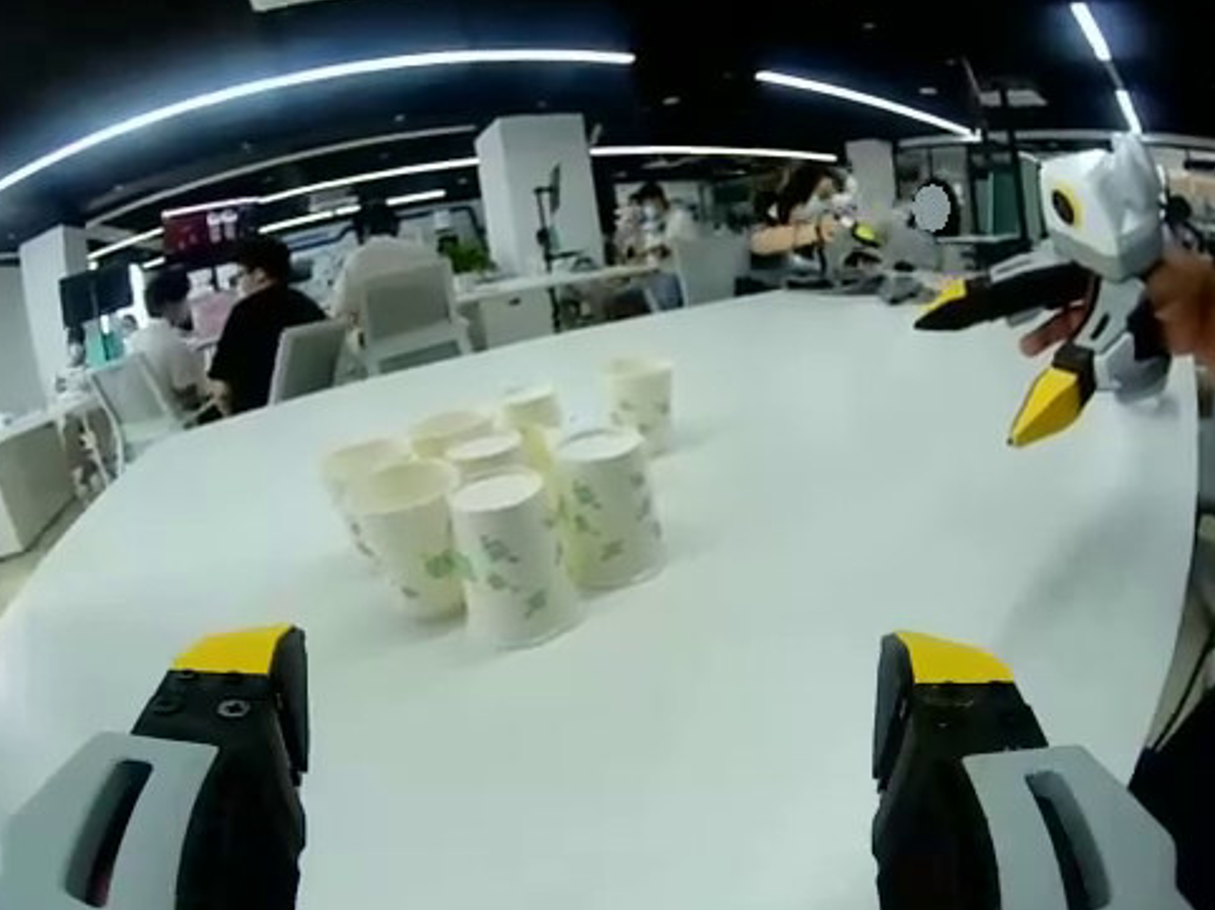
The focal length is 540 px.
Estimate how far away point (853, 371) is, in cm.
65.9
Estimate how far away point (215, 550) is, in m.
0.39
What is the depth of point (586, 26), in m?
3.15
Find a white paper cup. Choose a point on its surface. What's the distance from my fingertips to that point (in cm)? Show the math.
Where the fingertips would meet: pixel (593, 602), depth ≈ 12.4 cm
White paper cup: pixel (523, 596), depth ≈ 26.9 cm
Ahead = object depth - fingertip depth = 26.9 - 12.4 = 14.5 cm
Right of the fingertips ≈ -4.1 cm
Down from the fingertips ≈ 5.6 cm
Straight-line distance = √(ahead² + right² + down²) = √(14.5² + (-4.1)² + 5.6²) = 16.1 cm
